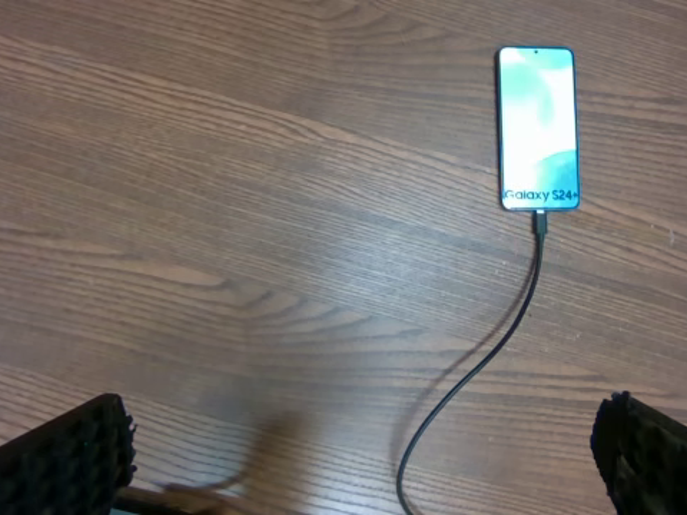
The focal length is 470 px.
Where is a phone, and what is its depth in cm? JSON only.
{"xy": [536, 70], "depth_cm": 43.7}
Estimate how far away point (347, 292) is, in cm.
42.2
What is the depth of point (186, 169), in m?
0.418
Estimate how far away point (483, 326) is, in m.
0.429
